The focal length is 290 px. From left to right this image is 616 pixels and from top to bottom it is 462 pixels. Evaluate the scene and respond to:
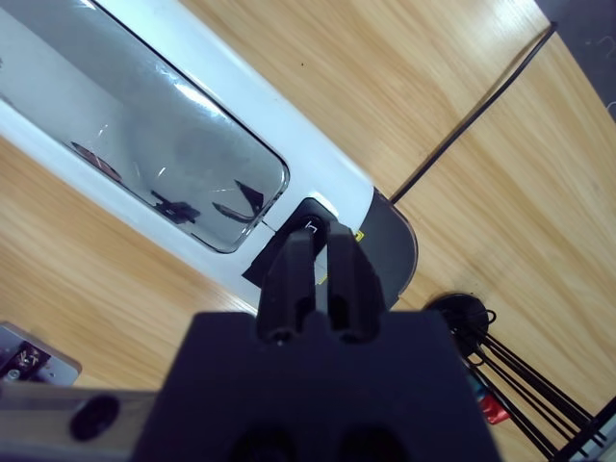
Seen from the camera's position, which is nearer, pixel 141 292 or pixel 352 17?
pixel 352 17

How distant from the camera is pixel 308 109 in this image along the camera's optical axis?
1.048 feet

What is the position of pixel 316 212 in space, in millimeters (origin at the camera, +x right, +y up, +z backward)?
(0, 14, -127)

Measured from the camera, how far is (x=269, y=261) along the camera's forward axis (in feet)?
0.424

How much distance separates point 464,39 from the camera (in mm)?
321

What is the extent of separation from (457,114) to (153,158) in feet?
1.144

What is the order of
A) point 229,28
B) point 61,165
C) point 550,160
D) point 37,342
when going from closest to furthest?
point 61,165, point 229,28, point 37,342, point 550,160

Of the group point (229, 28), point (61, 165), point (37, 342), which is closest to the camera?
point (61, 165)

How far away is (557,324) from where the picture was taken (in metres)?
0.444

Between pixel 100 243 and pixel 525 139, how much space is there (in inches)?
20.85

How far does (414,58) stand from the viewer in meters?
0.320

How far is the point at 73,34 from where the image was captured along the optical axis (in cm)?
10.0

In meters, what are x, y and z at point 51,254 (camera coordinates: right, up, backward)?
(-0.300, -0.011, -0.319)

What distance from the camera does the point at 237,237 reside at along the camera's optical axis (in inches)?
4.94

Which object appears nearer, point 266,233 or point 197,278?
point 266,233

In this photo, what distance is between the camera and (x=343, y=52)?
0.309m

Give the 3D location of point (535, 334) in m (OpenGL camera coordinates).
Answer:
(0.344, -0.141, -0.443)

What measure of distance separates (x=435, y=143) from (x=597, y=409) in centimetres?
60.1

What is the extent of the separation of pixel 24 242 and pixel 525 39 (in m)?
0.622

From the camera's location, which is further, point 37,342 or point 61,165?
point 37,342

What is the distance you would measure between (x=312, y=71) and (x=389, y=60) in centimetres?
8.7

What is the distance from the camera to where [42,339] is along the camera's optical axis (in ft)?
1.119

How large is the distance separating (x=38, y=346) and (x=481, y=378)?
1.710 feet
